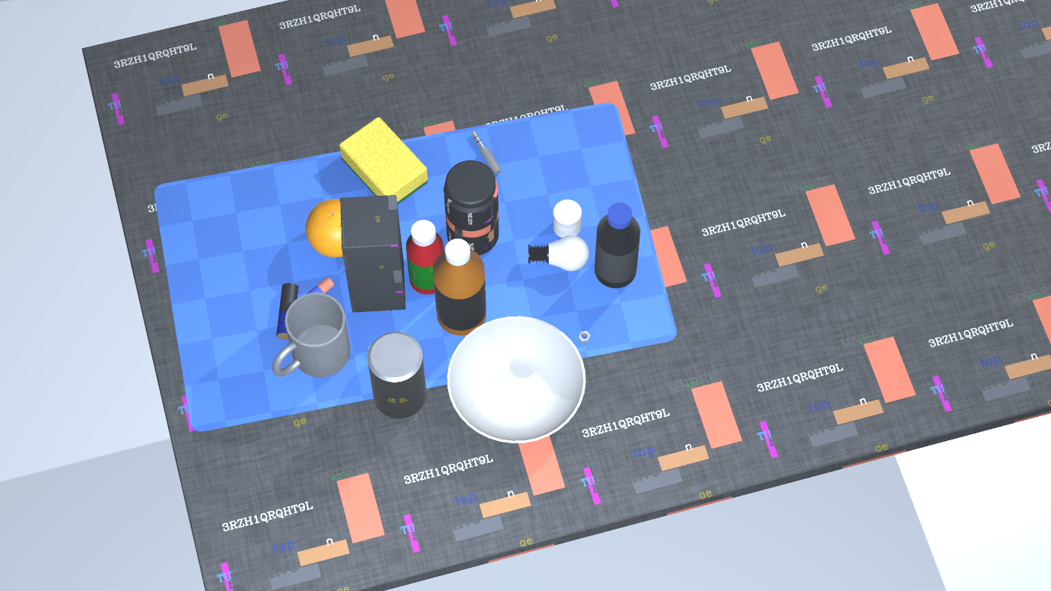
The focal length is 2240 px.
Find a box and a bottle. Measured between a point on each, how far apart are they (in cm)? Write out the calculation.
Box: pixel (372, 253), depth ≈ 269.1 cm
Bottle: pixel (459, 288), depth ≈ 270.8 cm
Difference in the image plane ≈ 11.2 cm
Depth difference = 270.8 − 269.1 = 1.7 cm
Total distance = √(difference in the image plane² + depth difference²) = √(11.2² + 1.7²) = 11.3 cm
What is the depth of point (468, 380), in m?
2.78
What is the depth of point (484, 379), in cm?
279.1
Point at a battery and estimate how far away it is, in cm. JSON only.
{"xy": [284, 304], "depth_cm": 281.9}
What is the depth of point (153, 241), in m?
2.88
